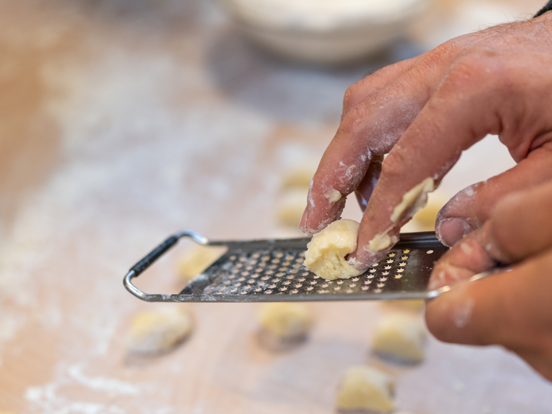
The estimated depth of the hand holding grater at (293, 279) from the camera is 36.6 centimetres.
